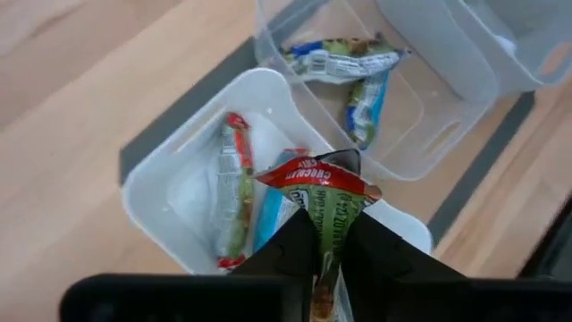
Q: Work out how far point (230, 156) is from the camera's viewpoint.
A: 24.9 centimetres
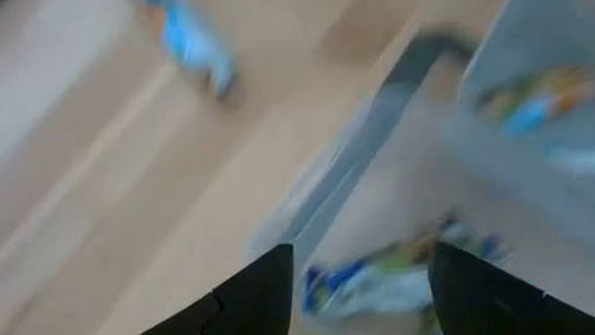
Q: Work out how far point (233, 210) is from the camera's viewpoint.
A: 29.5 centimetres
